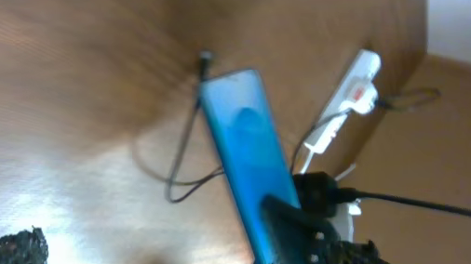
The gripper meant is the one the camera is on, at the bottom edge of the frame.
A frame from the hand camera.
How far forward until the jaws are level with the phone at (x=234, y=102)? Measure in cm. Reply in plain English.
Moving straight along its axis, the tool tip reaches the level of the phone at (x=234, y=102) after 14.0 cm.
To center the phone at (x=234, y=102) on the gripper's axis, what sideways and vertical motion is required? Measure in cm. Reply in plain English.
For a straight-on approach to the phone at (x=234, y=102), shift the end effector 3.1 cm right and 0.6 cm up.
